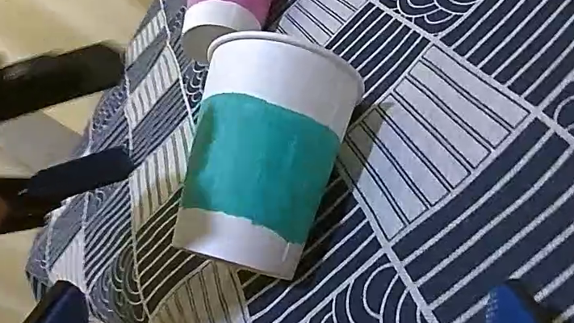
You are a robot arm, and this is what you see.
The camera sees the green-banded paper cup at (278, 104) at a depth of 19 centimetres.
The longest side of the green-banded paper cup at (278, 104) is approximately 9 centimetres.
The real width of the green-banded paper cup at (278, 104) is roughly 6 centimetres.
